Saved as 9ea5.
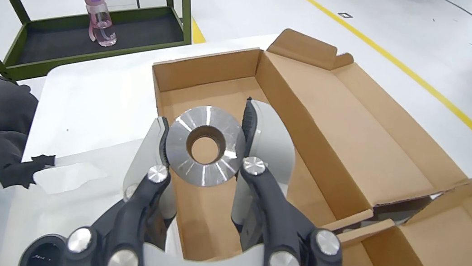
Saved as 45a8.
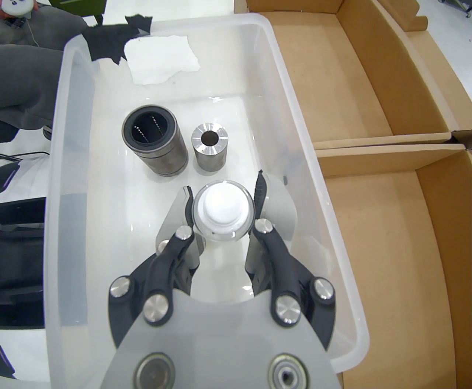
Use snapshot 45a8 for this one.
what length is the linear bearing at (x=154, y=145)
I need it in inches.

Roughly 3 inches.

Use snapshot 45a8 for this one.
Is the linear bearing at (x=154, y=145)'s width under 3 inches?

Yep

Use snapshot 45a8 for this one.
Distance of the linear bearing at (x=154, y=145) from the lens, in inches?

Looks like 6 inches.

